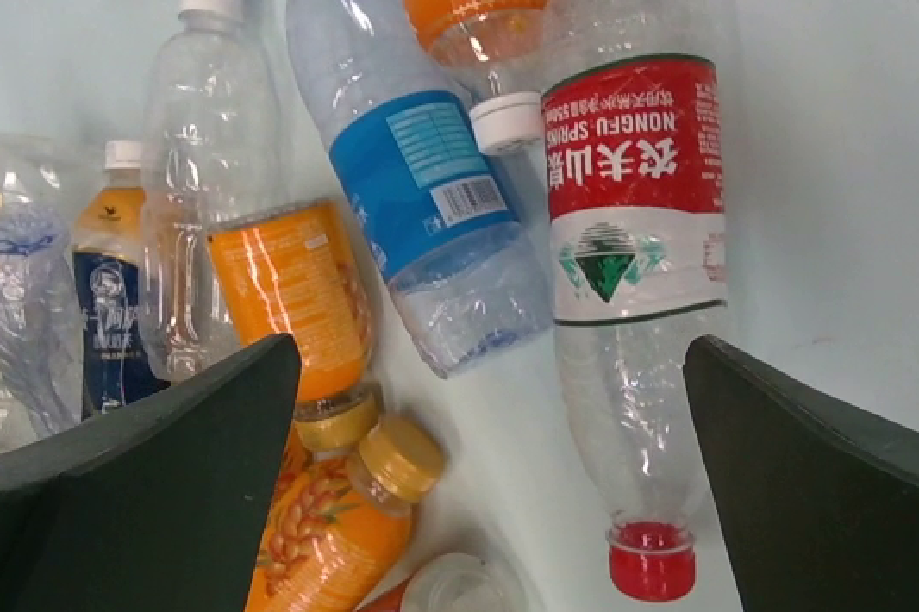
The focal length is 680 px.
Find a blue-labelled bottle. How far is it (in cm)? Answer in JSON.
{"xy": [450, 249], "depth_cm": 25.7}
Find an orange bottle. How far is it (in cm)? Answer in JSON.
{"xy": [340, 528], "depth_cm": 29.4}
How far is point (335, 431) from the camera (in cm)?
32.1
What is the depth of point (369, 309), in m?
0.328
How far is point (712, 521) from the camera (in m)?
0.270
